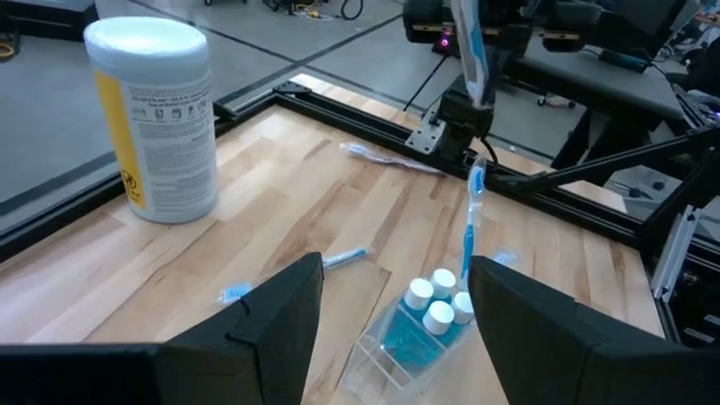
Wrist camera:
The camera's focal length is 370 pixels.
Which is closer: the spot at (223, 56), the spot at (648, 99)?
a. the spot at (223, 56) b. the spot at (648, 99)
b
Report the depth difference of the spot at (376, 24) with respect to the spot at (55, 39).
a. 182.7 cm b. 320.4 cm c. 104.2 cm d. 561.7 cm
a
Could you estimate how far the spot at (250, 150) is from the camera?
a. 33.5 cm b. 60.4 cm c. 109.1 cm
b
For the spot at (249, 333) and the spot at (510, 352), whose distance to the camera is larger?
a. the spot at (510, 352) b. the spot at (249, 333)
a
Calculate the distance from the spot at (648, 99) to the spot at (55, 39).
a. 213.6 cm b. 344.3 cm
b
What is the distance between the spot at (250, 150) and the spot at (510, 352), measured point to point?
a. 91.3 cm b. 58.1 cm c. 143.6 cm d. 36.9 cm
b
